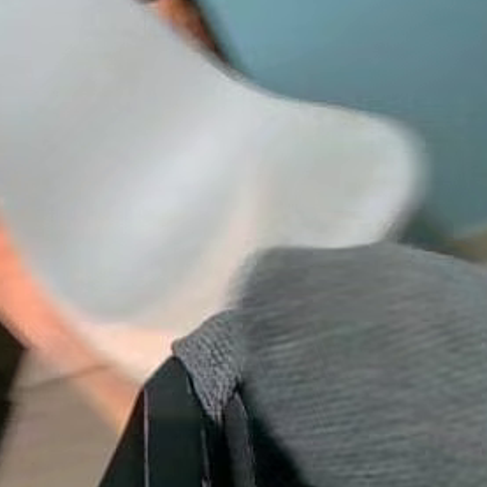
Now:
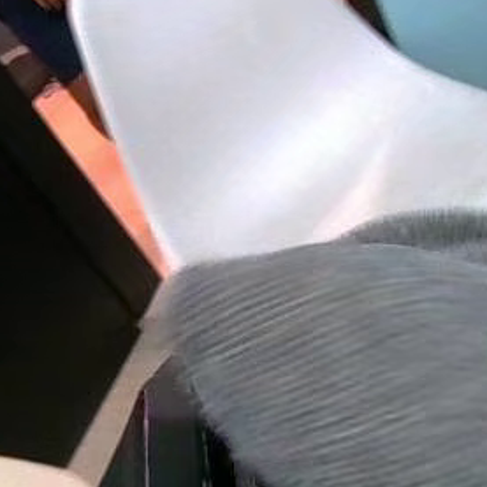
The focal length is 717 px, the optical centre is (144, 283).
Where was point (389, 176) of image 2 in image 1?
[263, 194]
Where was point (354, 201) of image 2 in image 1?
[237, 222]
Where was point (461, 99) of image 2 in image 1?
[314, 117]
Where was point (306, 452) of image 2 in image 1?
moved
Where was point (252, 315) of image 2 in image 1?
moved
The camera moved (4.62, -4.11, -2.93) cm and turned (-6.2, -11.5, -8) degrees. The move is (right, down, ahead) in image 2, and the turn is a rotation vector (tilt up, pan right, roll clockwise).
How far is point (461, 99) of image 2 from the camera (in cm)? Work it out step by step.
Match in image 1: (314, 117)
Lens distortion: small
With the camera's turn undone = (314, 117) rotated by (6.2, 11.5, 8) degrees = (514, 56)
Parallax in x = 514 − 461 = 53 px
Pixels from centre = 514 − 144 = 370 px
Depth = (focal length × move right − pixels from centre × move ahead) / parallax = (717 × 4.62 − 370 × (-2.93)) / 53 = (3312.54 − (-1084.1)) / 53 = 4396.64 / 53 = 83.0 cm
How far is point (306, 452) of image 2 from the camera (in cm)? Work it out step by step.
Match in image 1: it moved, so can't triangulate
Estimated depth ≈ 6.5 cm
